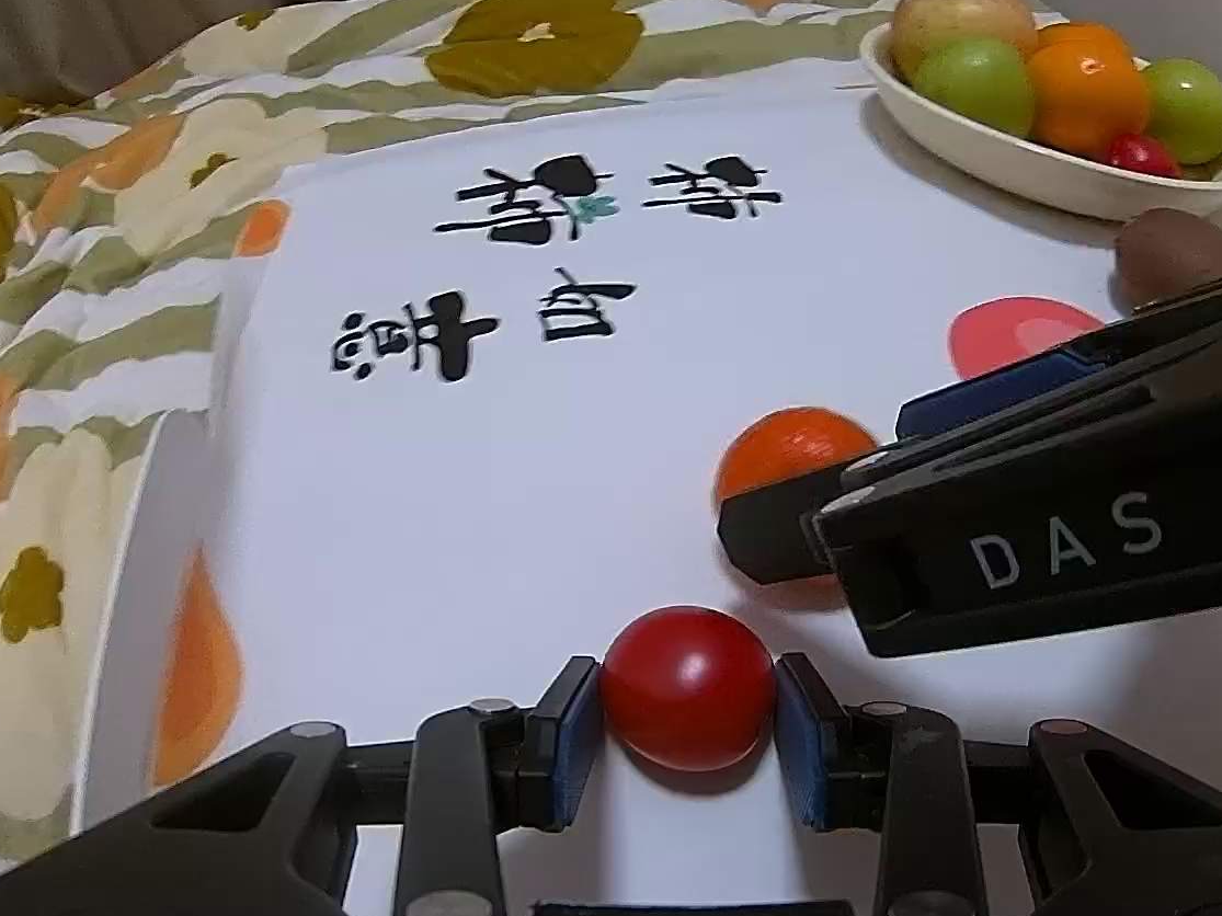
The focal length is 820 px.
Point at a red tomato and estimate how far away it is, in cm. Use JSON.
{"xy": [686, 683], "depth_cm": 13.4}
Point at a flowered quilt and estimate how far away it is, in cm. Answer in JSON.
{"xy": [29, 273], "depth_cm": 61.9}
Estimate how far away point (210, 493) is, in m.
0.20
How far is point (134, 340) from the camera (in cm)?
57.2
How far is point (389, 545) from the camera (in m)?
0.19
